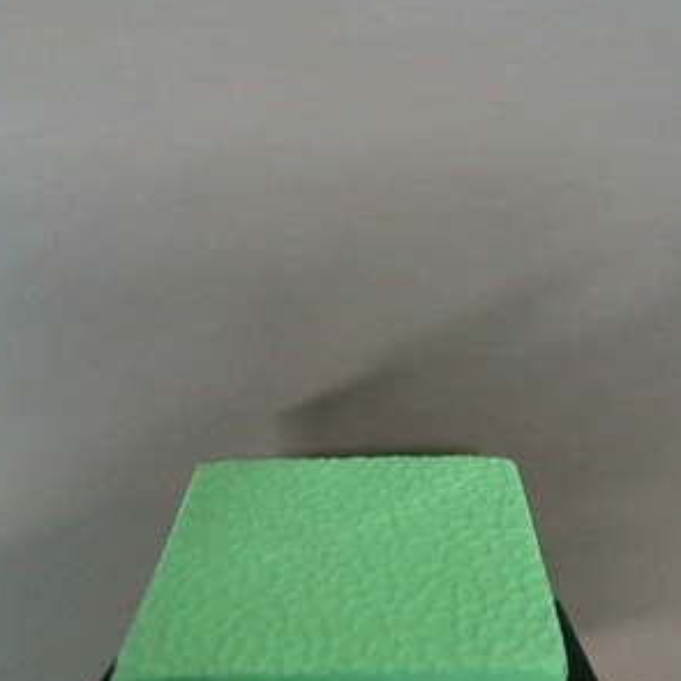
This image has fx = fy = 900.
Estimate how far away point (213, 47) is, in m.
0.166
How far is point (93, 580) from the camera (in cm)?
19.7
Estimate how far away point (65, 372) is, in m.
0.183
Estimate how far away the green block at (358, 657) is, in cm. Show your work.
Actual span ≈ 5.9 cm
Opposite edges: (118, 657), (564, 657)
Span in the image = 564 − 118 = 446 px
Distance from the camera = focal length × actual span ÷ span in the image = 900 × 5.9 ÷ 446 = 11.9 cm
